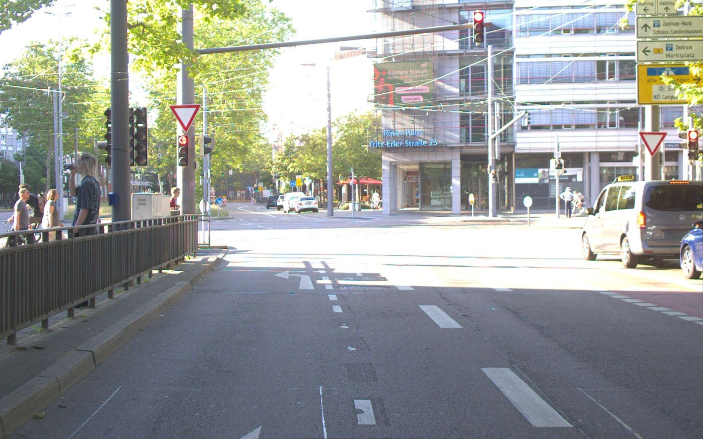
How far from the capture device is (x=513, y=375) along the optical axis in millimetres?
10642

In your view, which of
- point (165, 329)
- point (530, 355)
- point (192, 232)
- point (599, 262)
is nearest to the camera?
point (530, 355)

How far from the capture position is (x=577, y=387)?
32.9 ft

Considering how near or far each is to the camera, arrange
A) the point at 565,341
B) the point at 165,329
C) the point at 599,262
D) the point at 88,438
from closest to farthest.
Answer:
the point at 88,438, the point at 565,341, the point at 165,329, the point at 599,262

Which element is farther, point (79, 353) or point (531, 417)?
point (79, 353)

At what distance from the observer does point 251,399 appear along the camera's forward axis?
9.36m

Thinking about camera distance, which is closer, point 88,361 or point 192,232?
point 88,361

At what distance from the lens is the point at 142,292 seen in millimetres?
17393

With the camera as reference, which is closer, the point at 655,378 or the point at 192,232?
the point at 655,378

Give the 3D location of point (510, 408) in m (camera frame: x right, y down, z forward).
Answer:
(1.16, 1.39, 9.03)

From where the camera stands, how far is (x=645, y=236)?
25.9 m

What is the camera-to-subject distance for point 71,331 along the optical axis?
40.0 ft

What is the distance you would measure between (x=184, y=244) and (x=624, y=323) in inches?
443

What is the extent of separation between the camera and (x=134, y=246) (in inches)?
690

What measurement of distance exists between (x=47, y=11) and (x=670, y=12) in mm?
20853

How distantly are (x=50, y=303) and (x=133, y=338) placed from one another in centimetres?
101

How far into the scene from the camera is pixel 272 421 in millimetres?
8475

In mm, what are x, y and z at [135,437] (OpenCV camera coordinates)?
(-1340, 1387, 7866)

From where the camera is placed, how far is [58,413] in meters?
8.59

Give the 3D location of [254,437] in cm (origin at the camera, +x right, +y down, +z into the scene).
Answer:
(-60, 141, 798)

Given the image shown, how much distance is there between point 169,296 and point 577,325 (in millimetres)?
5546

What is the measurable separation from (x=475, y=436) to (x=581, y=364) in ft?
11.8

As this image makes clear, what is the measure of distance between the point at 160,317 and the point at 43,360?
4.68 meters
